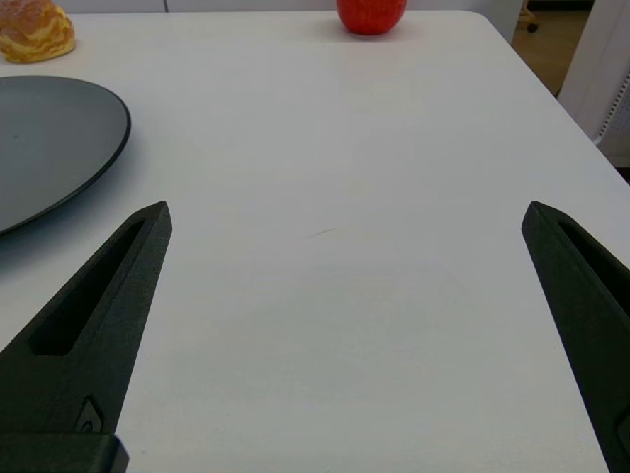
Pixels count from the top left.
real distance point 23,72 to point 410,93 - 40 cm.
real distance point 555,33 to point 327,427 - 286 cm.
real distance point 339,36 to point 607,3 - 102 cm.
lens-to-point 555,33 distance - 248 cm.
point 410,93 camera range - 43 cm.
